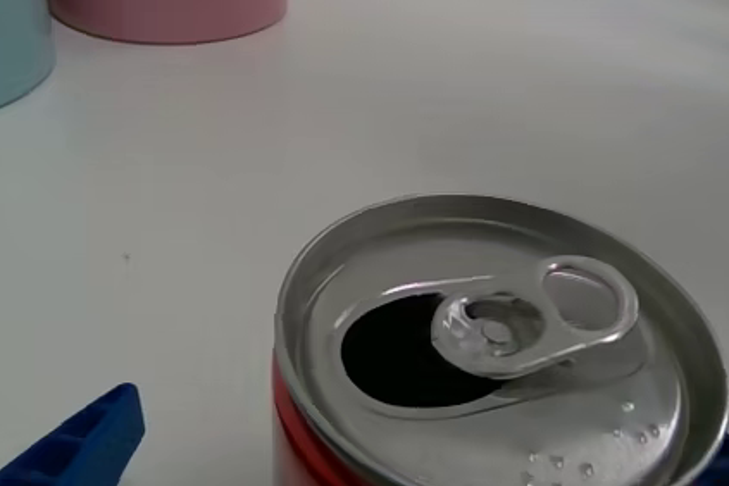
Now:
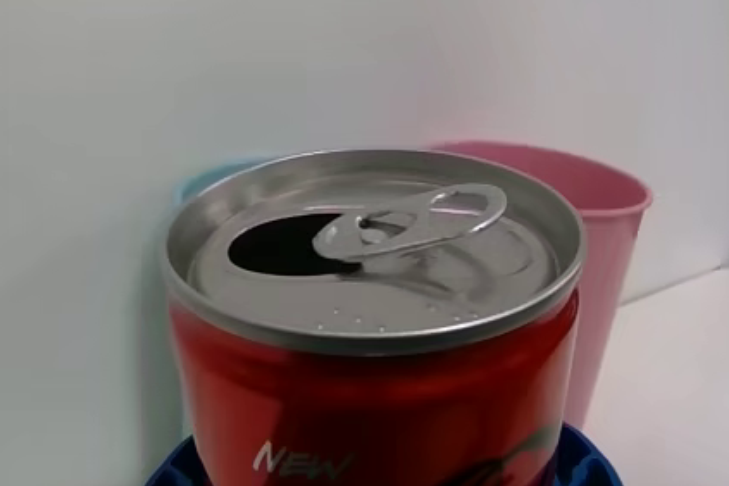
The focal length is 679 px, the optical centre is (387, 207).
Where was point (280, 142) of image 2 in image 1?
out of view
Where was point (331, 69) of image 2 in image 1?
out of view
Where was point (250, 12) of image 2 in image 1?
out of view
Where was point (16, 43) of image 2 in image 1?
out of view
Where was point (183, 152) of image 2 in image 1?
out of view
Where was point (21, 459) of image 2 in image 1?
out of view
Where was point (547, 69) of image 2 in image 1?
out of view
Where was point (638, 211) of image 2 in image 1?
out of view
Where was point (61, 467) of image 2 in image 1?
out of view
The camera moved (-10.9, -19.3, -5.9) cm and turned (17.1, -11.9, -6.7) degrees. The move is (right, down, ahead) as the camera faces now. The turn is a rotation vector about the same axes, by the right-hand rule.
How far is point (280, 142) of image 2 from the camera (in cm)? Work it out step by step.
Match in image 1: out of view, so can't triangulate
Estimated depth ≈ 43.5 cm
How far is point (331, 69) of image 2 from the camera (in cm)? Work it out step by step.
Match in image 1: out of view, so can't triangulate
Estimated depth ≈ 44.0 cm
